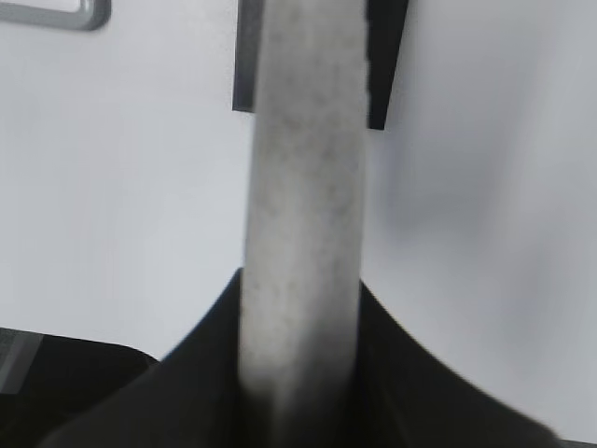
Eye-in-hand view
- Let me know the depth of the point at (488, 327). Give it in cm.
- 28.2 centimetres
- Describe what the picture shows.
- A blurry, long grey object stretches down the middle of the view over a pale surface, with a dark flat shape behind its top and dark shapes along the bottom.
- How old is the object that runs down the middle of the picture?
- Can't tell from the photo.
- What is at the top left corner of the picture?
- It is part of a grey object with a rounded corner, only partly in view.
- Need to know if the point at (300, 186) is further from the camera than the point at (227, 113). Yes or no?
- no
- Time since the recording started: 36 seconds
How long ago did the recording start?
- The recording started 36 seconds ago.
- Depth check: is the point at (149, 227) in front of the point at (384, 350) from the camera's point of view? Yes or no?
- no
